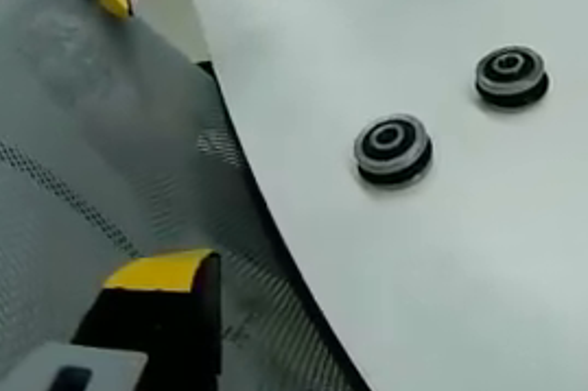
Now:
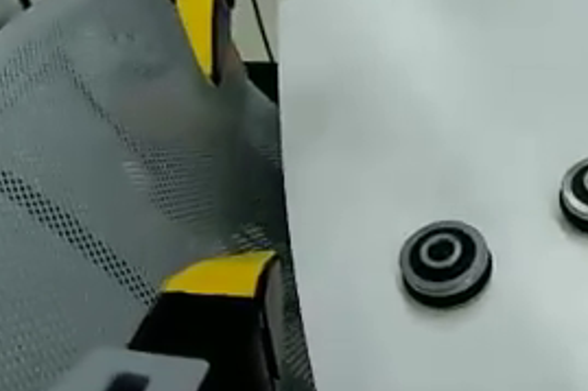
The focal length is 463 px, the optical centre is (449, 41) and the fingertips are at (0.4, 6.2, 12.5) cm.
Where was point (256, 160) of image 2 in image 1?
[202, 106]
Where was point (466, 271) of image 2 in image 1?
[410, 149]
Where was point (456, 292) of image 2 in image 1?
[404, 167]
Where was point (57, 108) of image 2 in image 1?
[29, 80]
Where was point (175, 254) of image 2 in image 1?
[145, 207]
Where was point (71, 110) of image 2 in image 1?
[40, 82]
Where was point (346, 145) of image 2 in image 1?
[283, 77]
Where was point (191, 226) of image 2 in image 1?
[154, 180]
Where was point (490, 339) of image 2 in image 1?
[443, 210]
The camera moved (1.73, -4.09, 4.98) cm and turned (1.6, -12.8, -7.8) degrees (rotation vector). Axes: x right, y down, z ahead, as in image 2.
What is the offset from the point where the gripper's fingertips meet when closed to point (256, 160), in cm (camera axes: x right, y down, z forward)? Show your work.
Same point in image 1: (202, 106)
Lens distortion: too large to triangulate
Depth by eye ≈ 31.9 cm
Right of the camera ≈ -14.5 cm
Down from the camera ≈ 9.0 cm
From the fingertips = (right, down, depth) - fingertips = (-14.5, 9.0, 31.9) - (0.4, 6.2, 12.5) = (-14.9, 2.8, 19.4) cm
Between the fingers? no
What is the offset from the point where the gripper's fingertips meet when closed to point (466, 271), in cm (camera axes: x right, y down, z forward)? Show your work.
Same point in image 1: (410, 149)
Lens distortion: too large to triangulate
Depth by eye ≈ 18.4 cm
Right of the camera ≈ 0.7 cm
Down from the camera ≈ 10.1 cm
From the fingertips = (right, down, depth) - fingertips = (0.7, 10.1, 18.4) - (0.4, 6.2, 12.5) = (0.3, 3.9, 5.9) cm
Between the fingers? no
